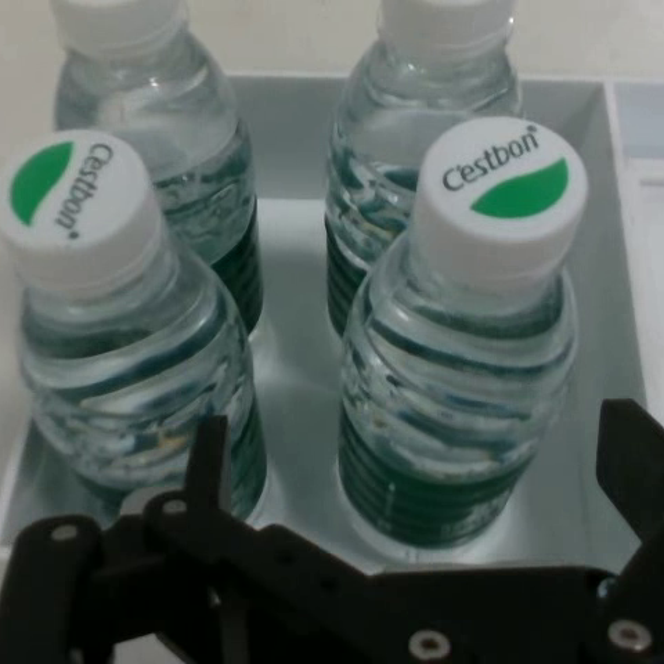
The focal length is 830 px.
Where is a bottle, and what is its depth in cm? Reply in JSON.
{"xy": [134, 352], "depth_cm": 18.7}
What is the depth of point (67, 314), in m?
0.177
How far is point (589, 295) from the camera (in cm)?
30.9
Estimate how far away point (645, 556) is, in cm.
10.9
